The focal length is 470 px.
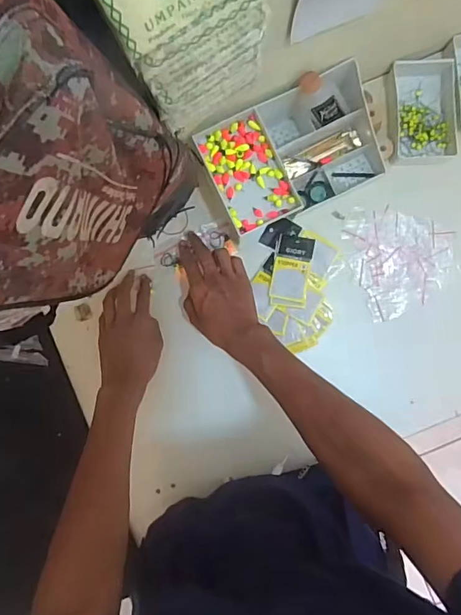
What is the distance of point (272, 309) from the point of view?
668 mm

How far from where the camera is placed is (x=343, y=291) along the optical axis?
685 mm

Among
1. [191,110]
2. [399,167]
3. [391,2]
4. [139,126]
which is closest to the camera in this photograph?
[139,126]

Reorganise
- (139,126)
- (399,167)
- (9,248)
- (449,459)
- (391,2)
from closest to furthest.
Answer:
(9,248) → (139,126) → (391,2) → (399,167) → (449,459)

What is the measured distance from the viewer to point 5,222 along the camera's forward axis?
0.232m

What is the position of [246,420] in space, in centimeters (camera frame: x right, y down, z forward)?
(2.2, 15.8, 67.0)

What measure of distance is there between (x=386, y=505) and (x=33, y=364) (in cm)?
49.9

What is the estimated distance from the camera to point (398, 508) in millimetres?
389

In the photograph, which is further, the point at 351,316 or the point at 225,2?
the point at 351,316

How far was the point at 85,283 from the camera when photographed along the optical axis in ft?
1.167

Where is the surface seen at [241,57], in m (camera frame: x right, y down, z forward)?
(0.009, -0.193, 0.355)

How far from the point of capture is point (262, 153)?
0.598m

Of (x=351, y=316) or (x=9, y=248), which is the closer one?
(x=9, y=248)

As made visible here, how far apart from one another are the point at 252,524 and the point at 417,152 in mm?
545

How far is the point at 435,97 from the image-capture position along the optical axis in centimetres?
67.0

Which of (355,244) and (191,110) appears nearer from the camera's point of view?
(191,110)

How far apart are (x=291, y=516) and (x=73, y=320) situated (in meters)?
0.393

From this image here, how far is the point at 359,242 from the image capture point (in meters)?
0.683

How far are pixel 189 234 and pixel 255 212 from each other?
0.113m

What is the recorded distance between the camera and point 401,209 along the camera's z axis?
2.233ft

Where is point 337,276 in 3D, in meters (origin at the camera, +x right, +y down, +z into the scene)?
(0.155, -0.046, 0.683)

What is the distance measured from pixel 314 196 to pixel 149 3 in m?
0.458

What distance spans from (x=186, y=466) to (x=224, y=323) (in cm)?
23.6
